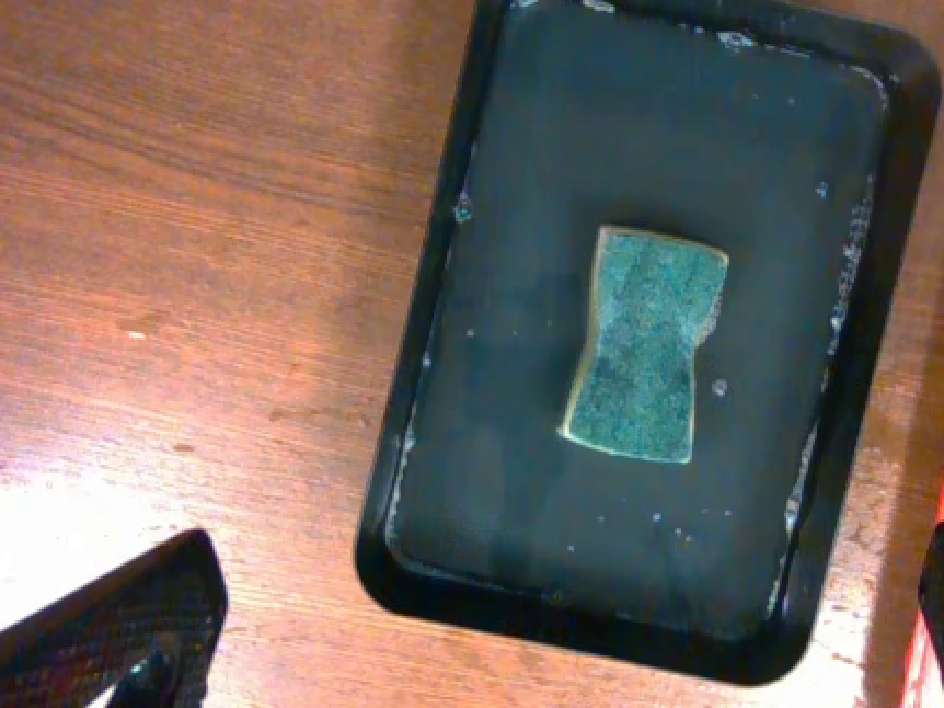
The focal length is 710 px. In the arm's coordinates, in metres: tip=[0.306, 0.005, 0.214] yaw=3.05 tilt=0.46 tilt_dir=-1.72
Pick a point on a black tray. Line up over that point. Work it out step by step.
Black tray: pixel (513, 360)
Where the gripper would land: (560, 390)
Gap right in the picture ~ -0.021 m
Gap up in the picture ~ 0.013 m
Picture right, in the arm's axes = (cos(yaw), sin(yaw)) = (cos(3.05), sin(3.05)) = (-0.996, 0.091)
Picture up, in the arm's axes = (-sin(yaw), cos(yaw)) = (-0.091, -0.996)
Move = gap right * picture right + gap up * picture up = -0.021 * (-0.996, 0.091) + 0.013 * (-0.091, -0.996) = (0.020, -0.015) m
New position = tip + move = (0.306, 0.005) + (0.020, -0.015) = (0.326, -0.010) m
Distance to move = sqrt(0.020**2 + (-0.015)**2) = 0.025 m
Lined up before the move (within 0.02 m)? 0.025 >= 0.02, so no
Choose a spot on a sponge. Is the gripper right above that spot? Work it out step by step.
Sponge: pixel (647, 343)
Where the gripper would land: (560, 390)
Gap right in the picture ~ 0.036 m
Gap up in the picture ~ 0.022 m
Picture right, in the arm's axes = (cos(yaw), sin(yaw)) = (cos(3.05), sin(3.05)) = (-0.996, 0.091)
Picture up, in the arm's axes = (-sin(yaw), cos(yaw)) = (-0.091, -0.996)
Move = gap right * picture right + gap up * picture up = 0.036 * (-0.996, 0.091) + 0.022 * (-0.091, -0.996) = (-0.038, -0.019) m
New position = tip + move = (0.306, 0.005) + (-0.038, -0.019) = (0.268, -0.014) m
Distance to move = sqrt((-0.038)**2 + (-0.019)**2) = 0.042 m
Lined up (within 0.02 m)? 0.042 >= 0.02, so no
